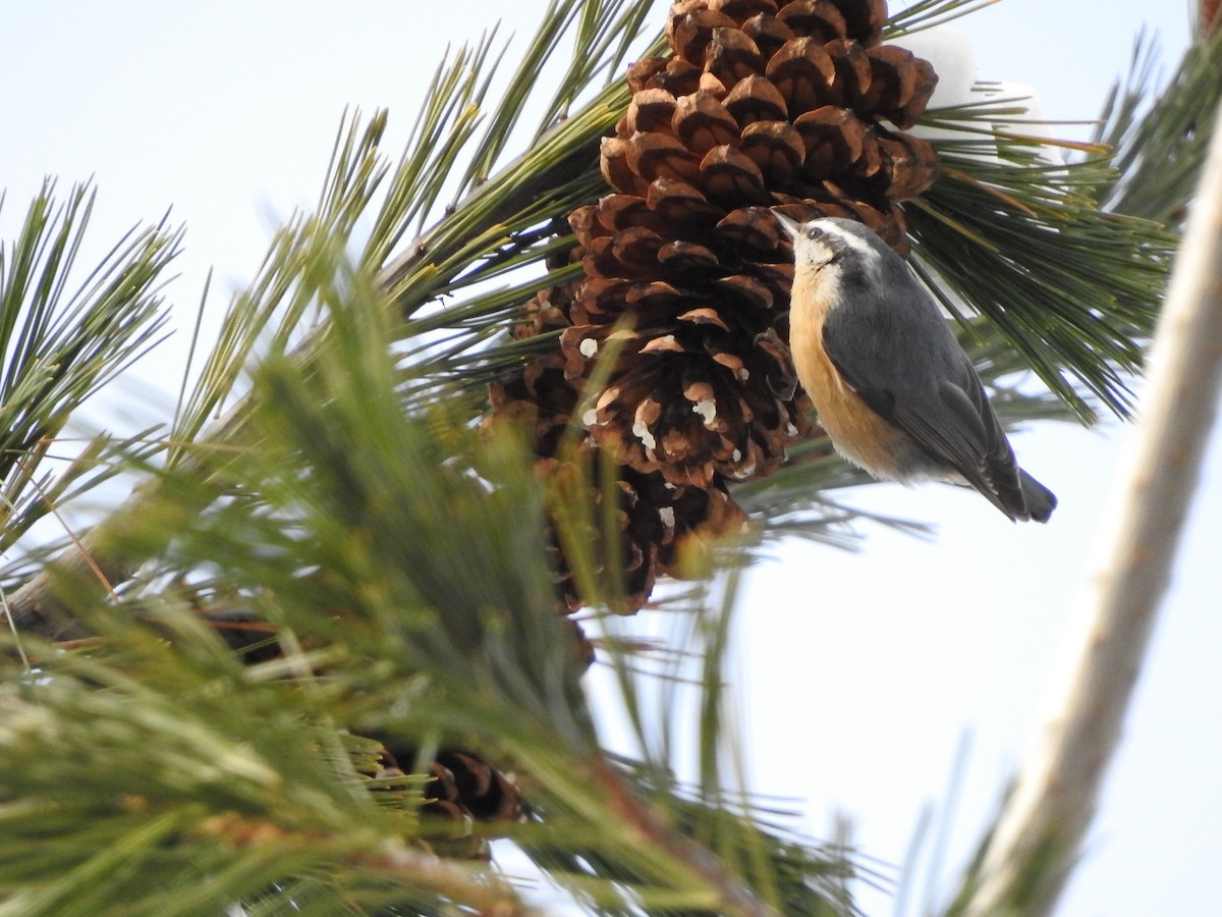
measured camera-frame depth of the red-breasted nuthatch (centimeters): 57.4
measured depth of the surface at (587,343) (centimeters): 41.8
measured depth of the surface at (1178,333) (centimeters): 29.0
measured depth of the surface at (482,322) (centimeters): 44.5
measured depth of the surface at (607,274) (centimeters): 42.6
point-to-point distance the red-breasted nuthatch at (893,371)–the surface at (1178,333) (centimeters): 28.5
